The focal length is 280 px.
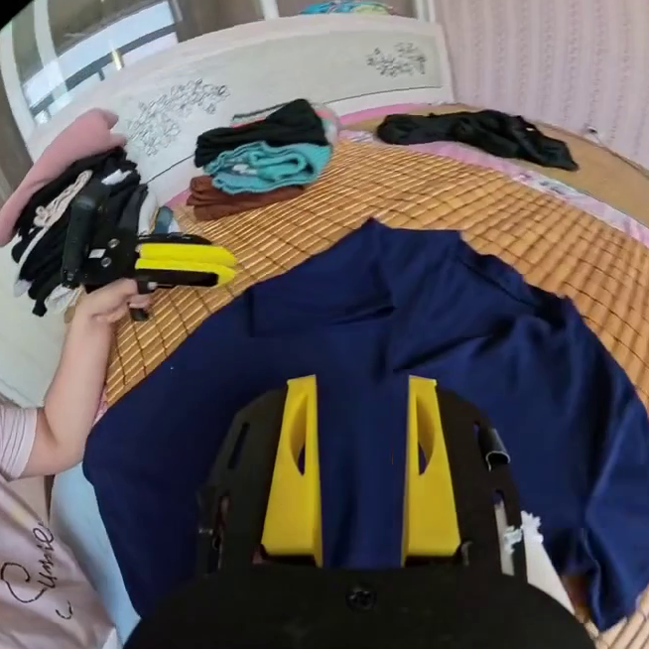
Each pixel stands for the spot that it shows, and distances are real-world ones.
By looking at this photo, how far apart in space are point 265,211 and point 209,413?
444 millimetres

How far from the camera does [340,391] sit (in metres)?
0.25

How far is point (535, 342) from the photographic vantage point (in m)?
0.23

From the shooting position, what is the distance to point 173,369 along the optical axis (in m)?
0.32

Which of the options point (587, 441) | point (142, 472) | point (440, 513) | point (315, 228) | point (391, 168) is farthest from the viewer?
point (391, 168)

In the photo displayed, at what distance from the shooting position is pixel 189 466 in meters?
0.24

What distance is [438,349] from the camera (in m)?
0.26

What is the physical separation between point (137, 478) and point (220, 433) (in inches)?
4.76

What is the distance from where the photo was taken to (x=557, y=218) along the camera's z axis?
380mm

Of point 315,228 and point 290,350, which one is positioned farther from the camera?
point 315,228

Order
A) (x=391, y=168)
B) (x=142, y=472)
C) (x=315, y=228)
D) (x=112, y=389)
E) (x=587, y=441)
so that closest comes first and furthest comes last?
(x=587, y=441) < (x=142, y=472) < (x=112, y=389) < (x=315, y=228) < (x=391, y=168)

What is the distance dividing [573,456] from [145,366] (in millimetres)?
519

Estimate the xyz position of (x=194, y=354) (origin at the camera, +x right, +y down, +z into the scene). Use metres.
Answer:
(-0.159, 0.032, 0.323)

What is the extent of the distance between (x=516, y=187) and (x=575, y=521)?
609 mm

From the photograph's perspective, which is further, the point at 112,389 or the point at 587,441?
the point at 112,389

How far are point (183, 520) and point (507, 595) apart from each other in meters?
0.28

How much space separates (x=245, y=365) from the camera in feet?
0.97

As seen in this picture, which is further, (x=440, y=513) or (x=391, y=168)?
(x=391, y=168)

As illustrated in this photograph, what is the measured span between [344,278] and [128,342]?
365mm

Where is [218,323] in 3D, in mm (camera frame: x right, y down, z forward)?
(-134, -5, 345)

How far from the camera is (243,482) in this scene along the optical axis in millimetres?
68

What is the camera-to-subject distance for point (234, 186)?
0.51 m

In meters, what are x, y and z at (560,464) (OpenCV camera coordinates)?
(0.200, 0.112, 0.161)
